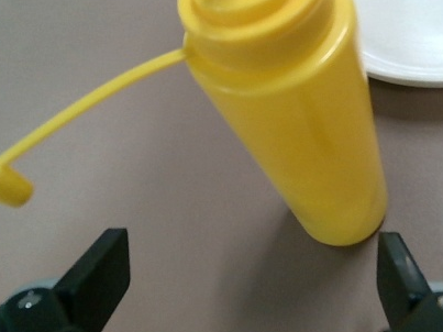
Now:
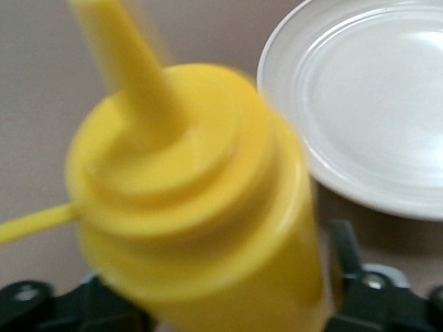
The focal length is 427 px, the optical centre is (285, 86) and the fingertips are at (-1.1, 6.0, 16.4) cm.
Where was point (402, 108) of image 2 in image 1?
[423, 2]
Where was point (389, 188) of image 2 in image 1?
[419, 68]
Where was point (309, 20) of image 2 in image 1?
out of view
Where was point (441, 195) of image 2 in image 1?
out of view
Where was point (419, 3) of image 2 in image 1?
out of view
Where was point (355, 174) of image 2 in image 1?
[387, 59]
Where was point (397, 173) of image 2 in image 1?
[425, 57]
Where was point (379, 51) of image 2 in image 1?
out of view
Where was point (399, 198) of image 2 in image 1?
[429, 71]
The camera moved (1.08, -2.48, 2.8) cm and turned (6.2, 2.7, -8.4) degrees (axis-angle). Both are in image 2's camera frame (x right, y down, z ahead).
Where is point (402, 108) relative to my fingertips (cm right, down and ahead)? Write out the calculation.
Same point in image 1: (423, 2)
Lens distortion: small
Without the rotation = (423, 2) rotated by (-6.2, -2.7, 8.4) degrees = (407, 69)
Shift in y = 69 - 108 = -39 px
Pixels from centre = 69 - 86 = -17 px
Depth = (focal length * move down - pixels from centre * move ahead) / shift = (427 * (-2.48) - (-17) * 2.8) / (-39) = (-1058.96 - (-47.6)) / (-39) = -1011.36 / (-39) = 25.9 cm
Right of the camera = (x - centre x) * depth / focal length = (402 - 285) * 25.9 / 427 = 7.1 cm
Down from the camera = (y - centre y) * depth / focal length = (108 - 86) * 25.9 / 427 = 1.3 cm
Offset = (right, down, depth) - fingertips = (7.1, 1.3, 25.9) - (-1.1, 6.0, 16.4) = (8.2, -4.7, 9.5) cm
Between the fingers? no
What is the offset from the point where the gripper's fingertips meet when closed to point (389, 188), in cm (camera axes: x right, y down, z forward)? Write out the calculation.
Same point in image 1: (419, 68)
Lens distortion: small
Without the rotation = (419, 68) rotated by (-6.2, -2.7, 8.4) degrees = (396, 132)
Shift in y = 132 - 188 = -56 px
Pixels from centre = 132 - 86 = 46 px
Depth = (focal length * move down - pixels from centre * move ahead) / shift = (427 * (-2.48) - 46 * 2.8) / (-56) = (-1058.96 - 128.8) / (-56) = -1187.76 / (-56) = 21.2 cm
Right of the camera = (x - centre x) * depth / focal length = (389 - 285) * 21.2 / 427 = 5.2 cm
Down from the camera = (y - centre y) * depth / focal length = (188 - 86) * 21.2 / 427 = 5.1 cm
Offset = (right, down, depth) - fingertips = (5.2, 5.1, 21.2) - (-1.1, 6.0, 16.4) = (6.3, -0.9, 4.8) cm
Between the fingers? no
